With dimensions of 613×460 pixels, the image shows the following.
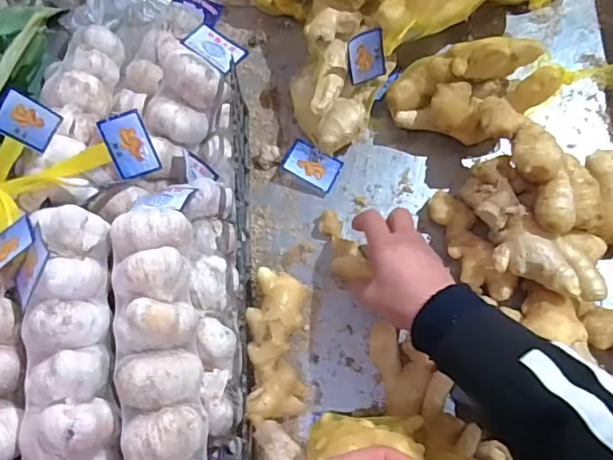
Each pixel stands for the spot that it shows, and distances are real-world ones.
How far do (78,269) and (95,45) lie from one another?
272mm

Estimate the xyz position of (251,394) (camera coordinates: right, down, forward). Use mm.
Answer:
(-50, 150, 488)

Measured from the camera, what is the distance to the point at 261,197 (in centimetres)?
59.3

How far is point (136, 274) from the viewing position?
0.40m

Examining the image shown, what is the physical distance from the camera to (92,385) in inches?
15.76

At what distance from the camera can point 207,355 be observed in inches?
16.98

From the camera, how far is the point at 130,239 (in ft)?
1.38

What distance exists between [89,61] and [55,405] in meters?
0.34

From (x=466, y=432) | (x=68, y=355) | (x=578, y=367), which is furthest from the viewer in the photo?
(x=466, y=432)

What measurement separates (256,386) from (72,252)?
0.20m

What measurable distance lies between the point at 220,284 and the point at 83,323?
117 mm

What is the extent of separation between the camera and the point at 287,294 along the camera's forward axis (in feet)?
1.75

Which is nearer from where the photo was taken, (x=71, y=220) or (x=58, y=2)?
(x=71, y=220)

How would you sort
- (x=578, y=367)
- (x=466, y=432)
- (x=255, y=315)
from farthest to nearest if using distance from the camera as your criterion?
(x=255, y=315) > (x=466, y=432) > (x=578, y=367)

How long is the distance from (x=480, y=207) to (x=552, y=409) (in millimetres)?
219

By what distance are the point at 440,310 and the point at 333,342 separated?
0.16 meters

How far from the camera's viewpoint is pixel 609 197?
0.53 meters

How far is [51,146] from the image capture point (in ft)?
1.64

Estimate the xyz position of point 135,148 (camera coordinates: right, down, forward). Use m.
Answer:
(-0.156, -0.074, 0.488)

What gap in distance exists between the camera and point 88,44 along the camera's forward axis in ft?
1.83

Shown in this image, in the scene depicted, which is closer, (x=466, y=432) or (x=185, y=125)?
(x=466, y=432)

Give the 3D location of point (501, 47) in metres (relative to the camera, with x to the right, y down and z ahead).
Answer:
(0.186, -0.174, 0.512)

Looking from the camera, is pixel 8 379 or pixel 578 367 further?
pixel 8 379
